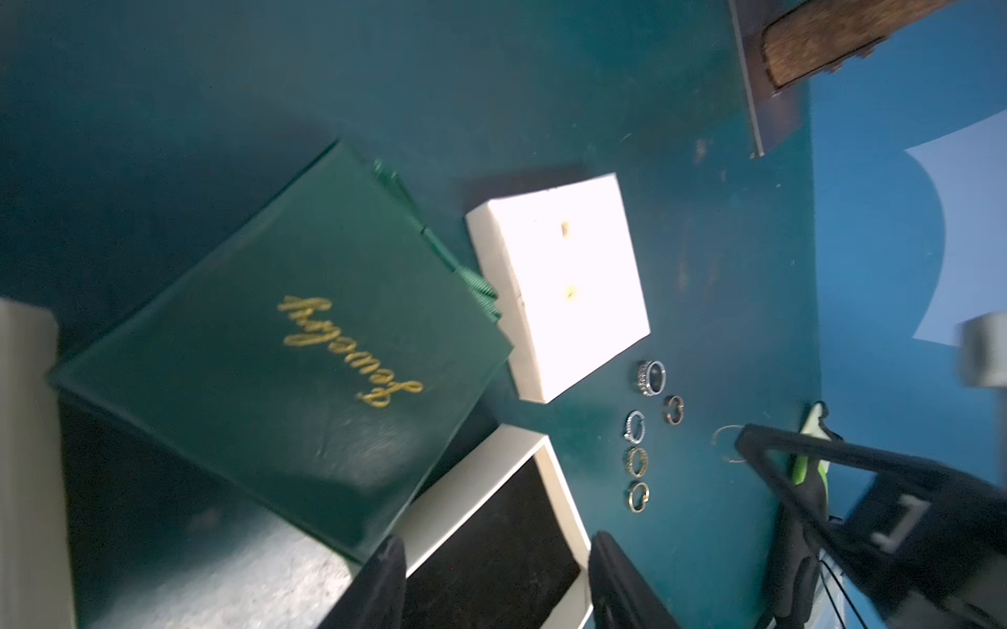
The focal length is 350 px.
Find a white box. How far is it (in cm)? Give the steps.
Position in the image: (550, 239)
Edge pixels: (539, 191), (585, 376)
Span in the image = √((585 − 539)² + (376 − 191)²) = 191 px
Real span ≈ 8.4 cm
Distance from the camera = focal length × real span ÷ span in the image = 350 × 8.4 ÷ 191 = 15.4 cm
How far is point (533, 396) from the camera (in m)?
0.17
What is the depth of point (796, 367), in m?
0.40
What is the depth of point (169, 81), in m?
0.10
